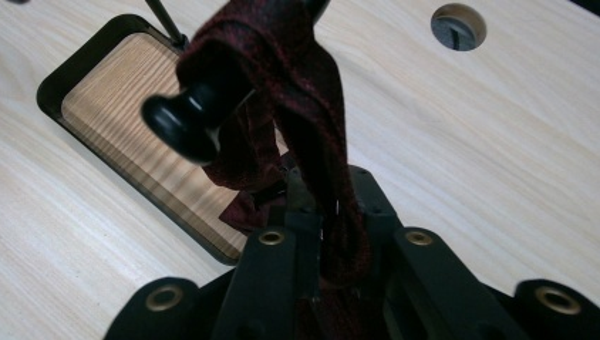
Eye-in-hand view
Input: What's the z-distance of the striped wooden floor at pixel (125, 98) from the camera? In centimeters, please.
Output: about 24.5cm
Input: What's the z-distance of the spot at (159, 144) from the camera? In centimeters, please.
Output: about 23.7cm
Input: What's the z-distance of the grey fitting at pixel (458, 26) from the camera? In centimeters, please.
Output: about 28.1cm
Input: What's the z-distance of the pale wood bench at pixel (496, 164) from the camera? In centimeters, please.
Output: about 24.2cm
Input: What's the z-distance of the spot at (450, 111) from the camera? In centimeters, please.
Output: about 25.3cm
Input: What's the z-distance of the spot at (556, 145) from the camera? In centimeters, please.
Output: about 24.6cm
